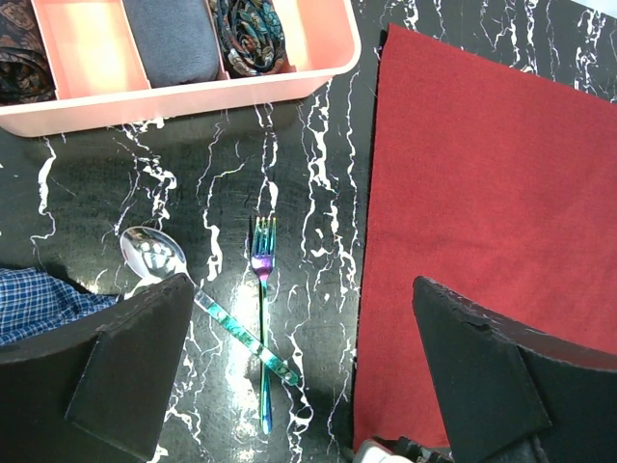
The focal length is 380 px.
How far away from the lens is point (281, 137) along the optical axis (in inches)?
15.35

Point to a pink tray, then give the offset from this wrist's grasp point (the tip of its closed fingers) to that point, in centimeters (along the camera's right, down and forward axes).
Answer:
(193, 96), offset (-9.1, -13.0, 15.0)

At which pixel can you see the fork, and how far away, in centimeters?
(262, 319), 37.2 centimeters

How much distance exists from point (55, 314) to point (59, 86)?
16.8cm

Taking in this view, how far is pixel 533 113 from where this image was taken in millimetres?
521

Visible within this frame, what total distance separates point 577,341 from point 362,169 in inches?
15.75

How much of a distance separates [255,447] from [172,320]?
0.302 m

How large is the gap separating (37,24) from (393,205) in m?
0.352

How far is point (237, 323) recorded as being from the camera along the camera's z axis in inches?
13.87

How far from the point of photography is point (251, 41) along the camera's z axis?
329 mm

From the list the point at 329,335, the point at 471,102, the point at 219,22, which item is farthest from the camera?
the point at 471,102

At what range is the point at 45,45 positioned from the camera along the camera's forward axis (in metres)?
0.258

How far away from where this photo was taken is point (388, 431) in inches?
16.56

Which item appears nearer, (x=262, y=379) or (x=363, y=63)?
(x=262, y=379)

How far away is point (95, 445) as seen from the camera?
0.080 meters

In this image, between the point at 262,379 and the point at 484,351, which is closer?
the point at 484,351

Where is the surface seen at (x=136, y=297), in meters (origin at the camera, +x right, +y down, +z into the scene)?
(-0.052, 0.019, 0.112)

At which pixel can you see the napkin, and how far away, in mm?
[482,193], 480 mm

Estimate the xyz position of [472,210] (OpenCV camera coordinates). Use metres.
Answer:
(0.206, -0.031, 0.475)

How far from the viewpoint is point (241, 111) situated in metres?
0.375
